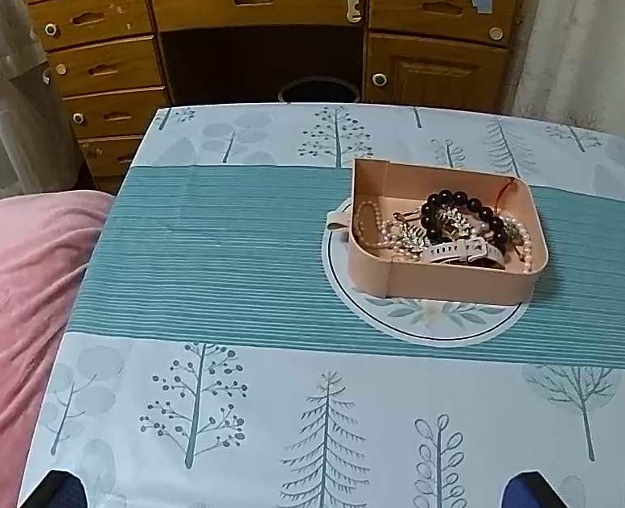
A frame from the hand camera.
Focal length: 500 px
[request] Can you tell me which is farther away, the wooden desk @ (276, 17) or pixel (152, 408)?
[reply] the wooden desk @ (276, 17)
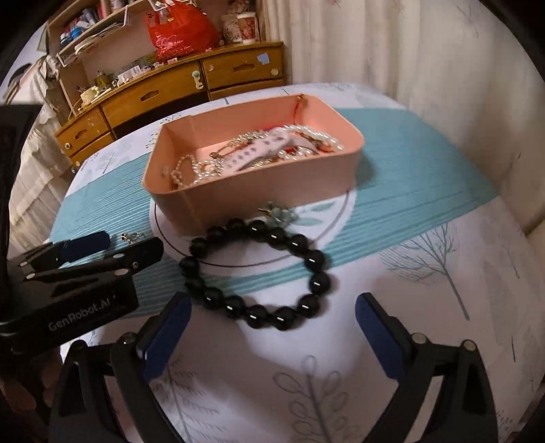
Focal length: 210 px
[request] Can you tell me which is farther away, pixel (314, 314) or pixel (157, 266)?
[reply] pixel (157, 266)
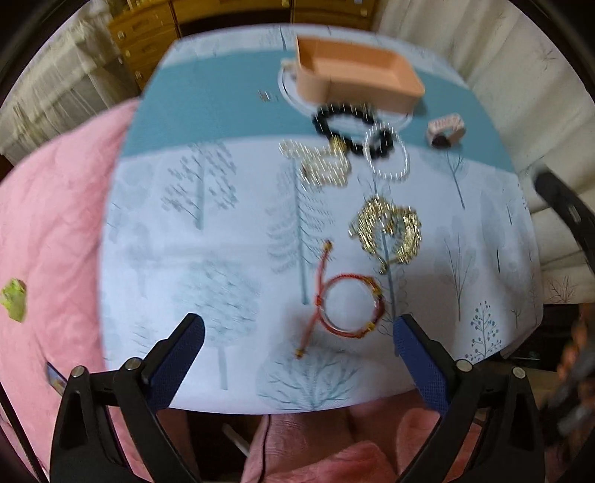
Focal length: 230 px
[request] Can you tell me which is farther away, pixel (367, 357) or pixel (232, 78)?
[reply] pixel (232, 78)
